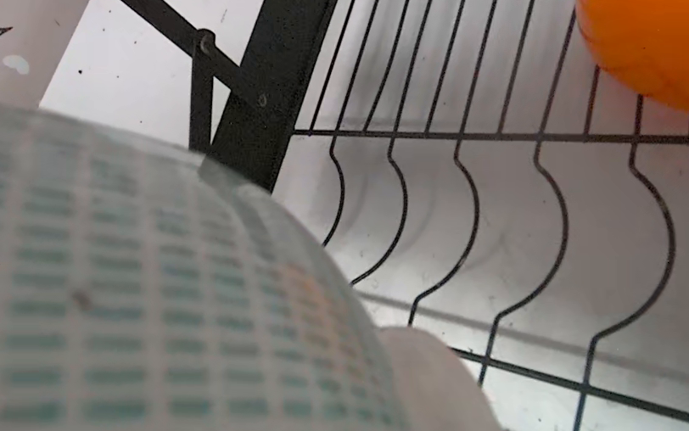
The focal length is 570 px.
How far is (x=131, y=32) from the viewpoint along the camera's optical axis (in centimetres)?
51.6

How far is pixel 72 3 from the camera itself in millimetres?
638

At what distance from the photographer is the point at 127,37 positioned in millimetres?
515

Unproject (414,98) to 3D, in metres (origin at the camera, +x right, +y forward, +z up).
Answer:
(0.033, 0.287, 0.054)

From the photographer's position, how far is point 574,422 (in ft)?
0.666

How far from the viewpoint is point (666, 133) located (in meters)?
0.219

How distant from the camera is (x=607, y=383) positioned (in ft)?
0.667

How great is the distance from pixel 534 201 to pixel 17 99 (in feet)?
1.930

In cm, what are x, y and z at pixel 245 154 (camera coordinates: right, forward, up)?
(-5.3, 29.8, 3.0)

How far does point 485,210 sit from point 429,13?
0.112m

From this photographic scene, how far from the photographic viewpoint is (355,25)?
32.6 centimetres

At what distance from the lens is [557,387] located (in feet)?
0.690

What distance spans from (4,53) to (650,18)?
0.624 meters

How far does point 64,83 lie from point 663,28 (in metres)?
0.532

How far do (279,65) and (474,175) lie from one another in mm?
123

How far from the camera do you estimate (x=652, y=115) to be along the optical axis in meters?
0.224

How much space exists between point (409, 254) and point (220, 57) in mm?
123

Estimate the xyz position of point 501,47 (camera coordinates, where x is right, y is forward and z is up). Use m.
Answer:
(0.071, 0.270, 0.073)
